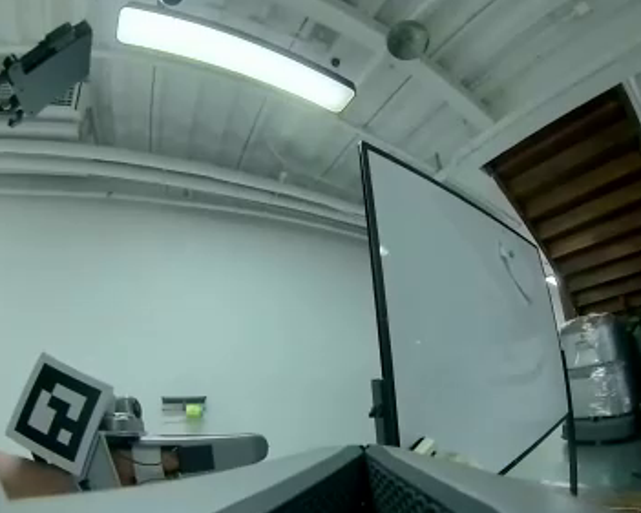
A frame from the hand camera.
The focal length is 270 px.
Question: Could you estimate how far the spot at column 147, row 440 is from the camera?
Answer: 14 centimeters

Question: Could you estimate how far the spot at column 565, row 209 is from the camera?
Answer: 189 centimeters

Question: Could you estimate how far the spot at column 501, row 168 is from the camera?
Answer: 198 centimeters

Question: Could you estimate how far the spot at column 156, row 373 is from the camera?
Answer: 162 centimeters

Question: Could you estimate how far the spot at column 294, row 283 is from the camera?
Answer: 235 centimeters

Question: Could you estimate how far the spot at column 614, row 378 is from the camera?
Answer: 120 centimeters

